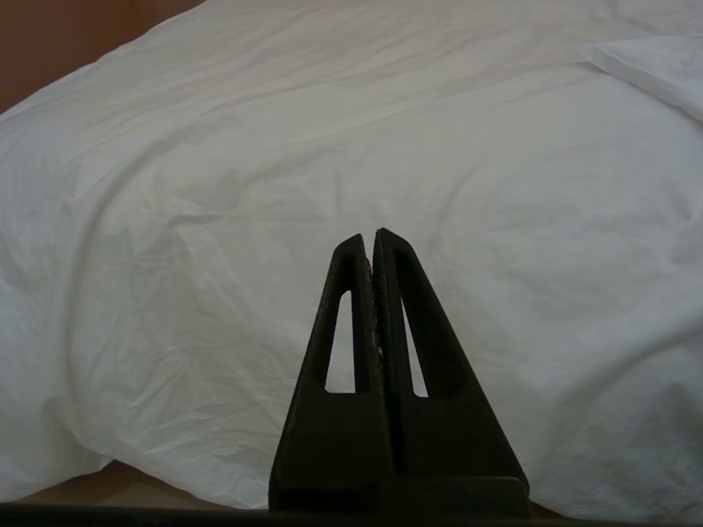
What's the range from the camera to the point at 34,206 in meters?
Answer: 0.482
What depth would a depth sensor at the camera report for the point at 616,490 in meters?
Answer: 0.476
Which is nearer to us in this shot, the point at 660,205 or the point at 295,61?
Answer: point at 660,205
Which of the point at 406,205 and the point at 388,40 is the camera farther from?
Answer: point at 388,40
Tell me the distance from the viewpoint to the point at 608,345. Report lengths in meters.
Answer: 0.417
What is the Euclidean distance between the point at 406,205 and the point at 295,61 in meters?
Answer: 0.377
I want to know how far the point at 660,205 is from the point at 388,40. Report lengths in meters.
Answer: 0.490
